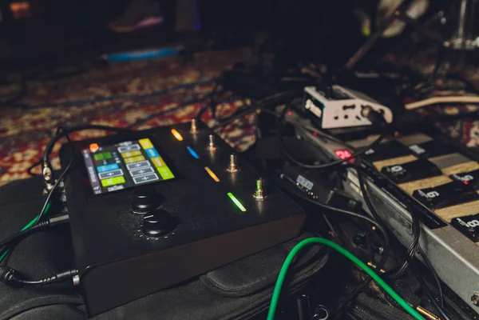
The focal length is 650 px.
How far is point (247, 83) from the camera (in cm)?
108.1
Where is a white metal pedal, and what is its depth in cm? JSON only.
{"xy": [342, 107], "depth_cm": 81.2}
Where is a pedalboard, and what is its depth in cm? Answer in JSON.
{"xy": [166, 210], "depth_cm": 60.0}
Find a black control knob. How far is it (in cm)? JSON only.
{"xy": [158, 223], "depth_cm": 55.9}
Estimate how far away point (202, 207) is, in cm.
60.5
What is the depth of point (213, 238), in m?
0.56
